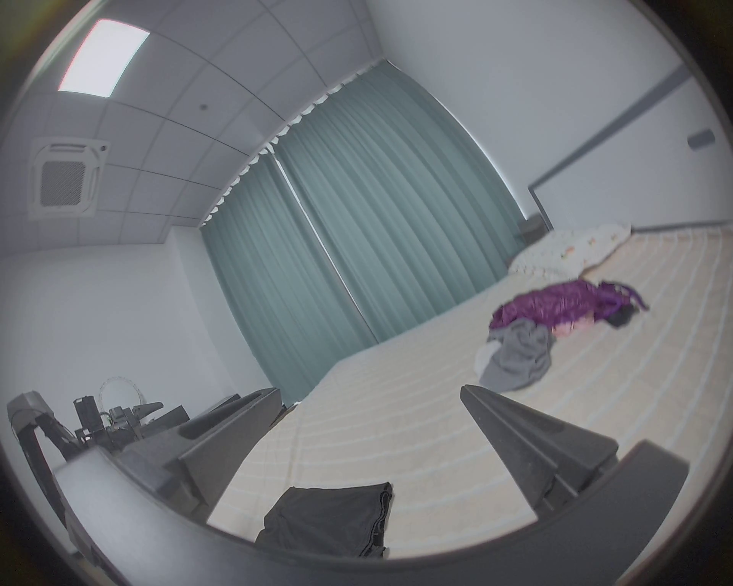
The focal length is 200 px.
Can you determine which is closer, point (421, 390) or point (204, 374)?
point (421, 390)

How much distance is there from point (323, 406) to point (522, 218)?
79.52 inches

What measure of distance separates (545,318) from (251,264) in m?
2.569

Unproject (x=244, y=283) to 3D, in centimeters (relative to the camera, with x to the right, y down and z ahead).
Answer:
(-150.4, -12.9, 222.8)

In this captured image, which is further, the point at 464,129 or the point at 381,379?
the point at 464,129

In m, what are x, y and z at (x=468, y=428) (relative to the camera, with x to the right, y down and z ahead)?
(0.231, 0.303, 0.361)

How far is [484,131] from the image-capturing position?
1.126 meters

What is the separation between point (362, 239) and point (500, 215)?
122.4 cm

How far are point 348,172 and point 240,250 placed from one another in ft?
5.241

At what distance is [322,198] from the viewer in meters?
1.776

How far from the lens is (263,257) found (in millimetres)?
2082

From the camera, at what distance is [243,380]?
6.707ft

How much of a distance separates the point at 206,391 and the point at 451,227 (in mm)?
3215

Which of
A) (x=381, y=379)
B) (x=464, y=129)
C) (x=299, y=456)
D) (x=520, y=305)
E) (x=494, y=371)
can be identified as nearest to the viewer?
(x=494, y=371)

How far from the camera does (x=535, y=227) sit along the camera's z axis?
1.173 meters

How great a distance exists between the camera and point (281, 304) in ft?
6.863

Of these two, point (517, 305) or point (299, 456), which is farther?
point (299, 456)

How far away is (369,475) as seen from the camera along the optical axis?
36.7 cm

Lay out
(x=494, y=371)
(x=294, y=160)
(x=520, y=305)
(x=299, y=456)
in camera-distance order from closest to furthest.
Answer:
1. (x=494, y=371)
2. (x=520, y=305)
3. (x=299, y=456)
4. (x=294, y=160)

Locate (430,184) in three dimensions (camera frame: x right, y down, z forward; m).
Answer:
(0.548, -0.922, 1.507)

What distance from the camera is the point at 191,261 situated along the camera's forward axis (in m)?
2.083

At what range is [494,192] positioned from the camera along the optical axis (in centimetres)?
138.4

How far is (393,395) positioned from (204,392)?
251.2cm
